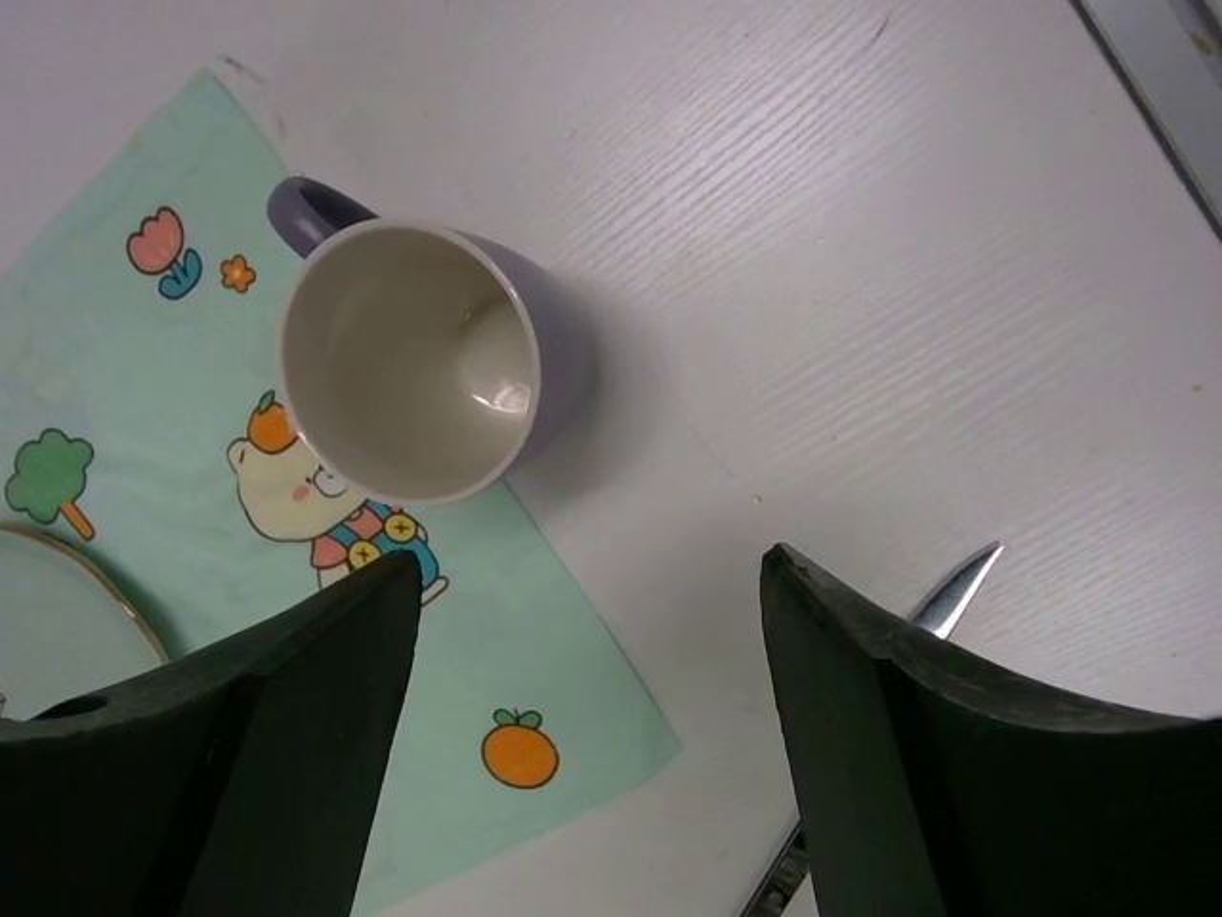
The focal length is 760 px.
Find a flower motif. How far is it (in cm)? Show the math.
Position in the image: (155, 243)
Edge pixels: (139, 224), (174, 260)
Size in the image = √((174 - 139)² + (260 - 224)²) = 50 px
Real size ≈ 2.3 cm
Distance from the camera = focal length × real size / size in the image = 760 × 2.3 / 50 = 35.0 cm
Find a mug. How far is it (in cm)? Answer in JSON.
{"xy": [434, 352], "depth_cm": 30.7}
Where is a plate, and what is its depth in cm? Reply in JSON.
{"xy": [73, 639], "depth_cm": 38.3}
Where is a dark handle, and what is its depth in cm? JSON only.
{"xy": [308, 211], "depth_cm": 23.2}
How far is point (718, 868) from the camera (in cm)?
33.4
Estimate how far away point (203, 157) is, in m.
0.327
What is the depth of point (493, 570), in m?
0.331
